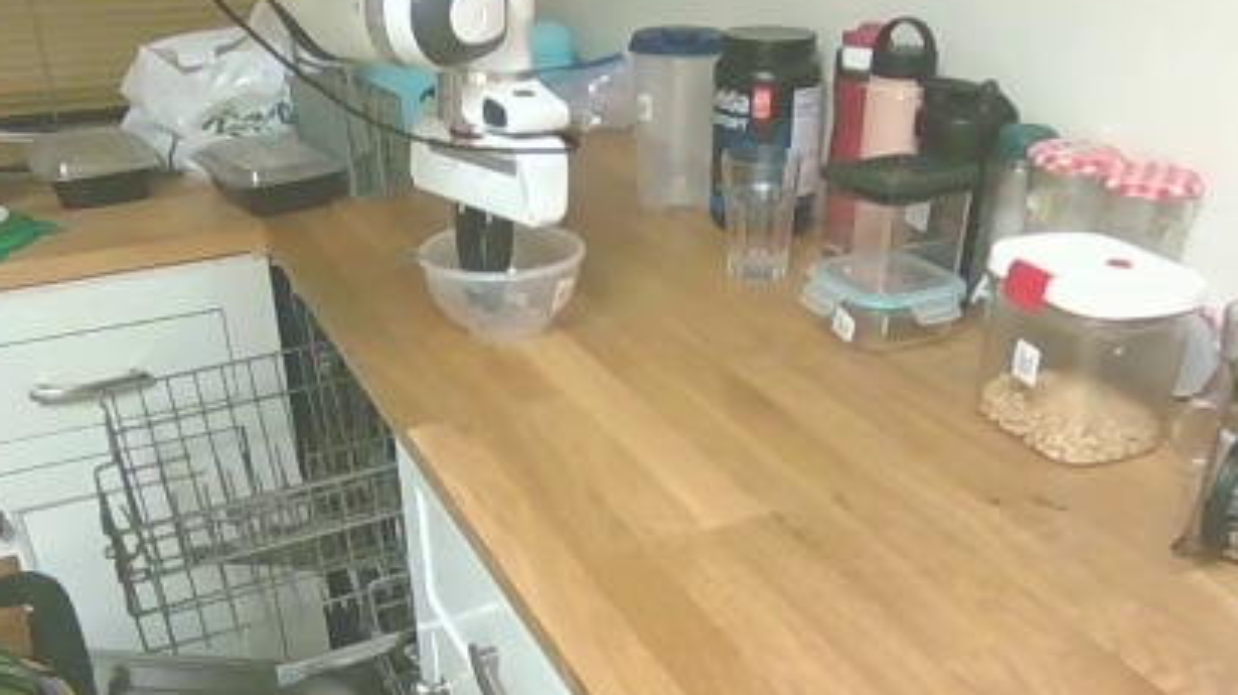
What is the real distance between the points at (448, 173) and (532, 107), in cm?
13.7
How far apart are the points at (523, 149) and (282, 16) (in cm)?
22.3
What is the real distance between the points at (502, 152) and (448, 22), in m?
0.140
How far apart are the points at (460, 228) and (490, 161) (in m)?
0.091
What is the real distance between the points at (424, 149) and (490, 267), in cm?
13.5
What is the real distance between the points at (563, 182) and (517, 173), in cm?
4.0
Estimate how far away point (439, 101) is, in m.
1.042
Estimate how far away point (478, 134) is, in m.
1.047
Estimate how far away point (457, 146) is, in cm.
108.7
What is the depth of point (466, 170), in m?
1.082
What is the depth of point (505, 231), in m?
1.091
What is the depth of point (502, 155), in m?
1.040
